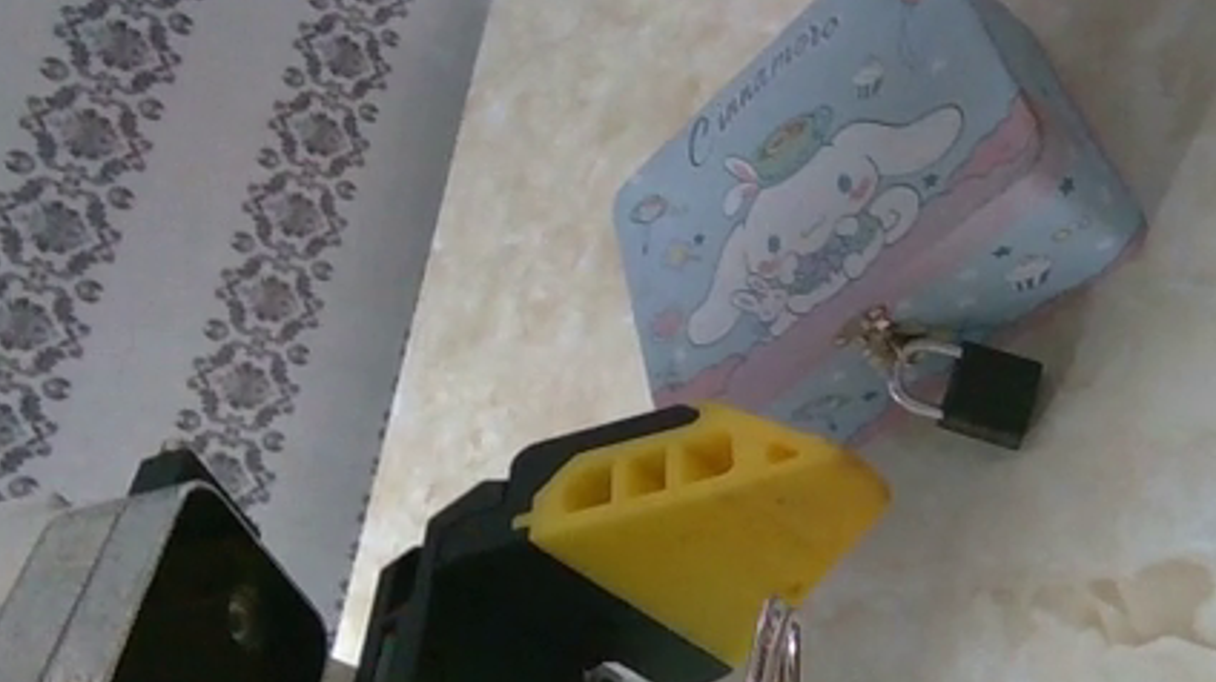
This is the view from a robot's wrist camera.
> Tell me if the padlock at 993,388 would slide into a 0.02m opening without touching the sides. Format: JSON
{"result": false}
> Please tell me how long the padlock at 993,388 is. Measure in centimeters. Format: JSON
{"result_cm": 5.1}
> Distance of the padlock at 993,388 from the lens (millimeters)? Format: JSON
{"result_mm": 384}
